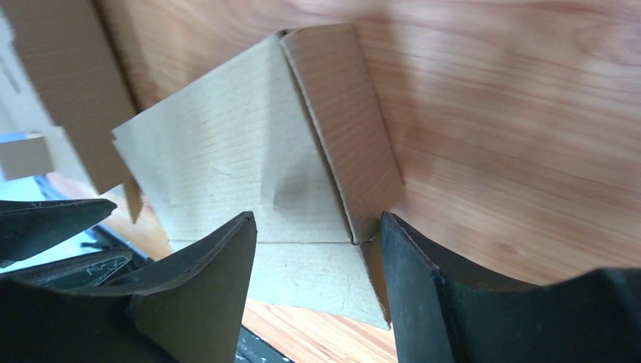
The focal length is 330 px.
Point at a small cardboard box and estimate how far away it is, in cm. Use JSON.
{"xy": [263, 141], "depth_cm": 14.2}
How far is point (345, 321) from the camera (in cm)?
27.0
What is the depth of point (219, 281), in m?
0.098
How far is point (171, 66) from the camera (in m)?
0.243
